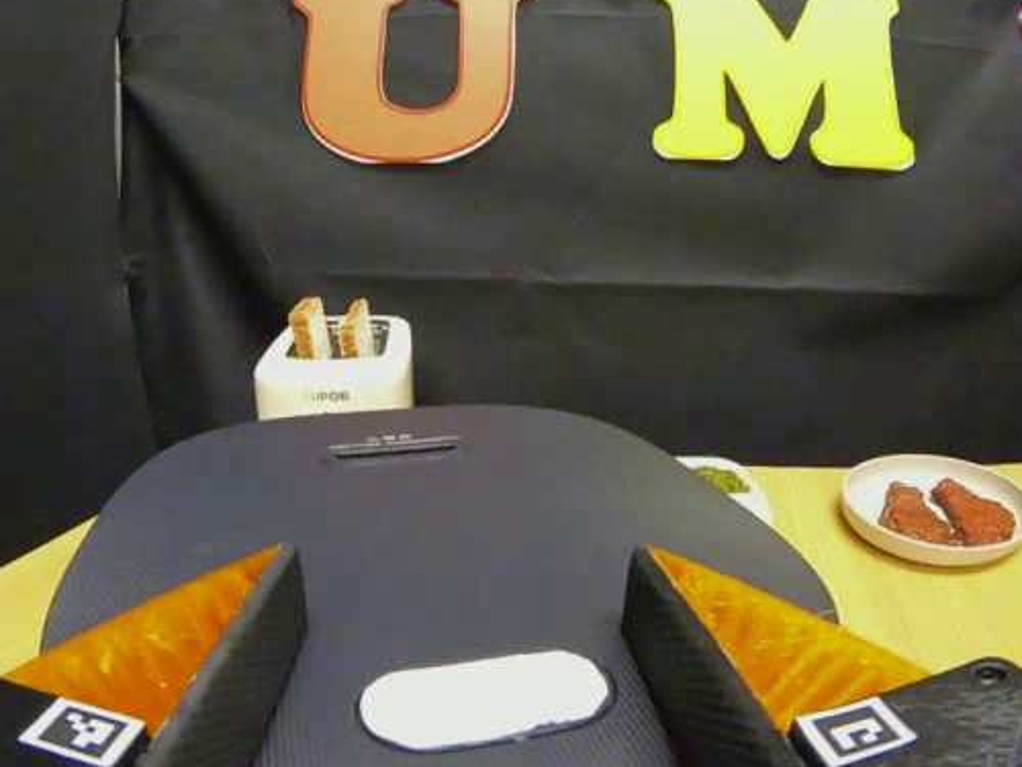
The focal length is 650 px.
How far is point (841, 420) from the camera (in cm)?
77.5
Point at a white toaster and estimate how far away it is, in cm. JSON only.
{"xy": [332, 371], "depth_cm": 48.3}
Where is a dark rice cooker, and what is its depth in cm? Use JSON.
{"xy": [430, 543], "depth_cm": 17.2}
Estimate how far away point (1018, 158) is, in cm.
64.6
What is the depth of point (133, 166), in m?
0.812
